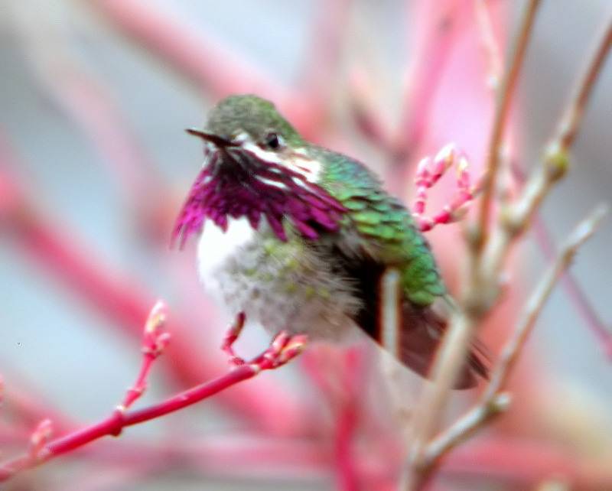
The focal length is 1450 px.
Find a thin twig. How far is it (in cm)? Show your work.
Position in the image: (514, 346)
Edges: (427, 465), (601, 206)
Apparent size = sqrt((601 - 427)^2 + (465 - 206)^2) = 312 px
Real size ≈ 5.0 cm
Depth = focal length * real size / apparent size = 1450 * 5.0 / 312 = 23.2 cm
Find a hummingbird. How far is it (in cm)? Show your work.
Position in the image: (308, 239)
Edges: (189, 131), (485, 377)
Apparent size = sqrt((485 - 189)^2 + (377 - 131)^2) = 385 px
Real size ≈ 7.1 cm
Depth = focal length * real size / apparent size = 1450 * 7.1 / 385 = 26.7 cm
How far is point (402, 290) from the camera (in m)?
0.28
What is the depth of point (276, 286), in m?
0.27
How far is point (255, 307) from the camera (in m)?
0.27
